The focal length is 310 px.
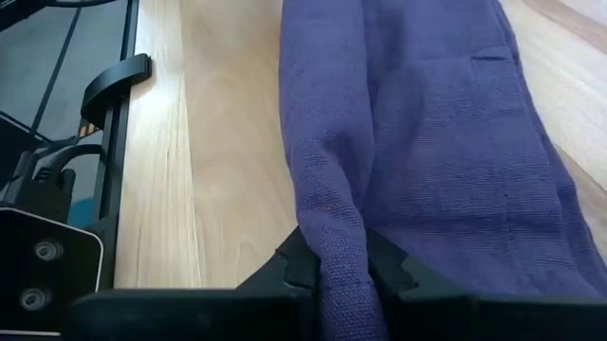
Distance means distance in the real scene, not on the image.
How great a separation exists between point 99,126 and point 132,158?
4.2 cm

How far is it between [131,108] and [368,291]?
0.16 m

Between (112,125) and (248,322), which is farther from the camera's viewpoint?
(112,125)

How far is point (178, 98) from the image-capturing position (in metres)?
0.16

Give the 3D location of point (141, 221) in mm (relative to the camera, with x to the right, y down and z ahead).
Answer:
(-68, 21, 129)

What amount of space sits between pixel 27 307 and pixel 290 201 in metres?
0.10

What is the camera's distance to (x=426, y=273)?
6.5cm

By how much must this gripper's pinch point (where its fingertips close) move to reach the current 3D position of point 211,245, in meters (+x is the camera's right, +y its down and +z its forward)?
(-0.045, 0.009, 0.004)

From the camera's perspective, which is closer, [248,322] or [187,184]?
[248,322]

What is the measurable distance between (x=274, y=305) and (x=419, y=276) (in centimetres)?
4.0

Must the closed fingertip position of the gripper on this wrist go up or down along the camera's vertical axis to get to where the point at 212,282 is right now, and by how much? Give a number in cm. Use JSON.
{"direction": "down", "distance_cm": 2.0}

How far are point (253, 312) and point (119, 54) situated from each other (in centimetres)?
21.9

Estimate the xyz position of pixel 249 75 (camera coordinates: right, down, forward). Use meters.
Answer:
(-0.027, -0.047, 0.151)

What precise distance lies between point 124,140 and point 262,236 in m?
0.10

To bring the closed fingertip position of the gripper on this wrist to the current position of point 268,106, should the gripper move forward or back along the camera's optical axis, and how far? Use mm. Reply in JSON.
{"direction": "forward", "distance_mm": 28}

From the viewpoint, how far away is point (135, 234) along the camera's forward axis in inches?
4.98

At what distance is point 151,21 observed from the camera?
0.690 ft

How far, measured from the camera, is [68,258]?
11.8 centimetres

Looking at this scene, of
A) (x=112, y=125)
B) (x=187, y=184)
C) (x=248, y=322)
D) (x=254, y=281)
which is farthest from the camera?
(x=112, y=125)

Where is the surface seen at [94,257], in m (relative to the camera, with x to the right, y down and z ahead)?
(-0.086, 0.035, 0.125)

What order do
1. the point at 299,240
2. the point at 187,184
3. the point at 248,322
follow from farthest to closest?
the point at 187,184
the point at 299,240
the point at 248,322

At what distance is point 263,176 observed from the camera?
121 mm

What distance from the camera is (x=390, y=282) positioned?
2.47 inches

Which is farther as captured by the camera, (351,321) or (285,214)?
(285,214)

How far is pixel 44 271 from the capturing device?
110 millimetres

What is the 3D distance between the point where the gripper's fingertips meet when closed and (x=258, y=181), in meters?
0.03

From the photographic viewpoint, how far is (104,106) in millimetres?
179
